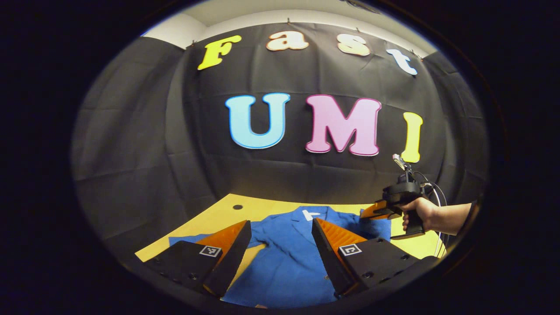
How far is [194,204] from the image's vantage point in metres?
0.832

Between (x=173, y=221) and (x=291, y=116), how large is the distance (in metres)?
1.067

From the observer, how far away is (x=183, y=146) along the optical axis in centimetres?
74.8

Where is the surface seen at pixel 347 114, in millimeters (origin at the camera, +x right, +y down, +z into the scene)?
(323, -246, 563)

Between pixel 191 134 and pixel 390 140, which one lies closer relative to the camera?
pixel 390 140

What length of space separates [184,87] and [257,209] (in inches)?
37.66

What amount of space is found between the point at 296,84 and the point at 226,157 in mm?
579

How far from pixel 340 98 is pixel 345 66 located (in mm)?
215

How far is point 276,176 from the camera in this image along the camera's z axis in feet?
2.394

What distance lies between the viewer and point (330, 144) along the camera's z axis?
0.612m

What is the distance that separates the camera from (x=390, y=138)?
51.5 cm

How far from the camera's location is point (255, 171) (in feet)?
2.449

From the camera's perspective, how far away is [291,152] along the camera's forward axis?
26.53 inches

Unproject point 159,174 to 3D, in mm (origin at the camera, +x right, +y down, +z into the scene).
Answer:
(-763, 101, 649)

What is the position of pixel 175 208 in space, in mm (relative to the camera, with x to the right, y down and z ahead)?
(-709, 373, 720)

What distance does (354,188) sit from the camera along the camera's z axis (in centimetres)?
65.1

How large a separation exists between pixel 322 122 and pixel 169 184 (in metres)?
1.003

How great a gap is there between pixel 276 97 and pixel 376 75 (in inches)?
21.04

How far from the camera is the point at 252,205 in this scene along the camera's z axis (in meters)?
0.698

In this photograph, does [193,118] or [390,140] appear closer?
[390,140]

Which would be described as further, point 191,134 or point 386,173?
point 191,134
